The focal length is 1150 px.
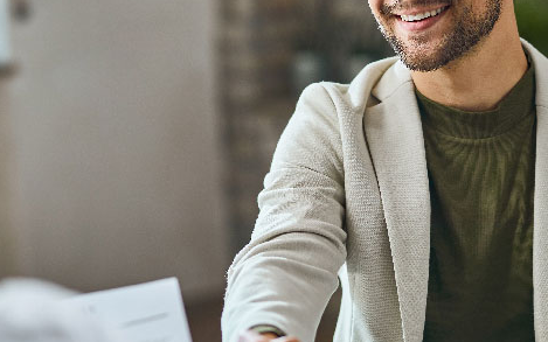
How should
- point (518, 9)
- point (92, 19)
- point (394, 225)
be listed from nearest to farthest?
point (394, 225), point (518, 9), point (92, 19)

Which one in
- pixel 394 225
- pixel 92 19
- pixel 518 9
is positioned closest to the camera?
pixel 394 225

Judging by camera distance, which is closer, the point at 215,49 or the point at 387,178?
the point at 387,178

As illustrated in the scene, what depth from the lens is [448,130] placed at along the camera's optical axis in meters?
1.66

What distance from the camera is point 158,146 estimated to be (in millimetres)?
4305

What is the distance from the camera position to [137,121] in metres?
4.25

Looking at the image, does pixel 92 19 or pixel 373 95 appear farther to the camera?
pixel 92 19

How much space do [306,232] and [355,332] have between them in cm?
19

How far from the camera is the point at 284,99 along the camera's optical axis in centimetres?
436

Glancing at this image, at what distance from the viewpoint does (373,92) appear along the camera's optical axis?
5.63ft

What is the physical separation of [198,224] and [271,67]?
2.22ft

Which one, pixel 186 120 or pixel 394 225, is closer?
pixel 394 225

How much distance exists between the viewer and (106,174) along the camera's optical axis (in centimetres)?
421

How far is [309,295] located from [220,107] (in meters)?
3.00

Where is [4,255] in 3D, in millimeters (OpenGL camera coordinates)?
(-953, -297, -4031)

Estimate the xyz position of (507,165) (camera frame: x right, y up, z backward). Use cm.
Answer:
(33, 1, -163)

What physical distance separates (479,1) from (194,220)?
9.54 feet

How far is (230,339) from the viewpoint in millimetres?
1375

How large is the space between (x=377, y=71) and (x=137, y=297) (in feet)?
2.02

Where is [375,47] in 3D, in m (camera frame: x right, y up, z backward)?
(0.36, 0.43, -4.01)

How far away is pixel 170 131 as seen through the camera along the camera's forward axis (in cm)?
432

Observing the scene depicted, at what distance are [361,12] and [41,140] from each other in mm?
1283

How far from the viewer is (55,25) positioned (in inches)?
158
